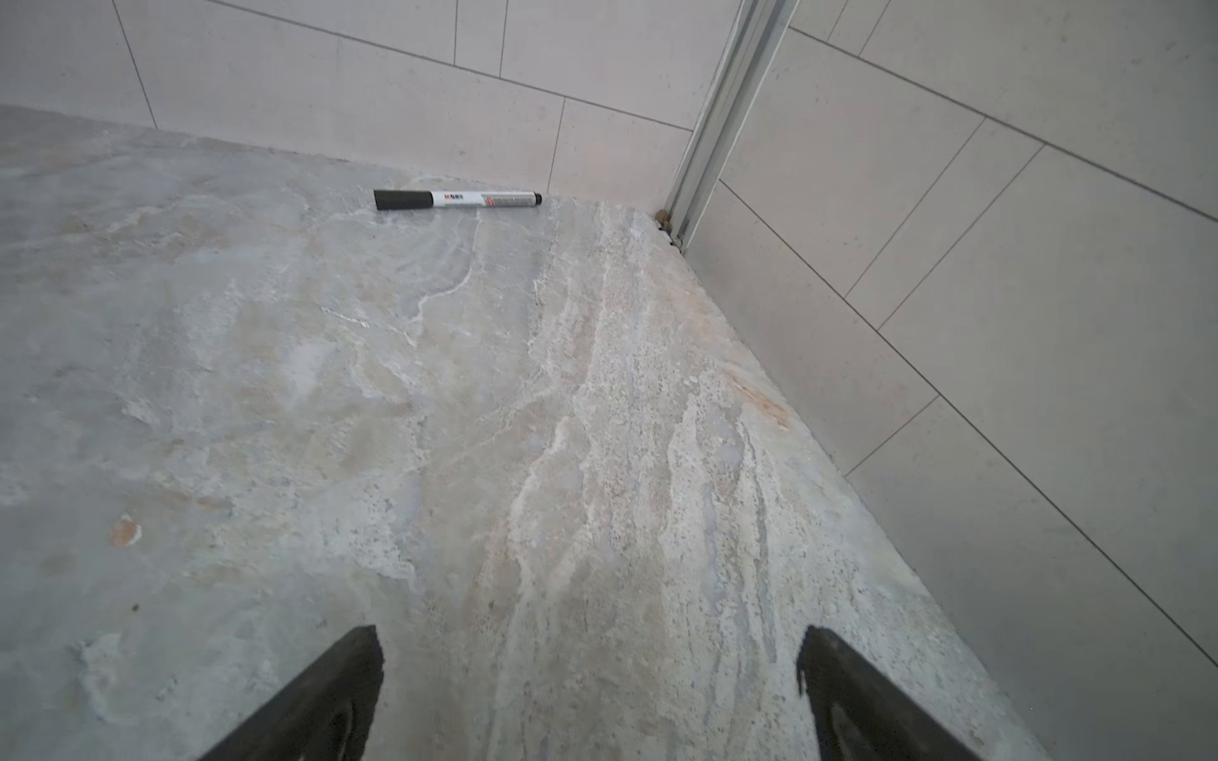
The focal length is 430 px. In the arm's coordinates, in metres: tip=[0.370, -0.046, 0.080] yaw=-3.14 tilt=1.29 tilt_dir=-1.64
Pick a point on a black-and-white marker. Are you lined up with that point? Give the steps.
Black-and-white marker: pixel (454, 198)
Spot straight below the gripper: (537, 717)
Offset right in the picture: about -0.098 m
Offset up in the picture: about 0.321 m
Picture right, in the arm's axes = (cos(yaw), sin(yaw)) = (cos(-3.14), sin(-3.14)) = (-1.000, -0.002)
Picture up, in the arm's axes = (-sin(yaw), cos(yaw)) = (0.002, -1.000)
Move = offset right * picture right + offset up * picture up = -0.098 * (-1.000, -0.002) + 0.321 * (0.002, -1.000) = (0.099, -0.321) m
New position = tip + move = (0.370, -0.046) + (0.099, -0.321) = (0.469, -0.367) m
Length of the move = sqrt(0.099^2 + (-0.321)^2) = 0.336 m
Lined up (within 0.02 m)? 0.336 >= 0.02, so no
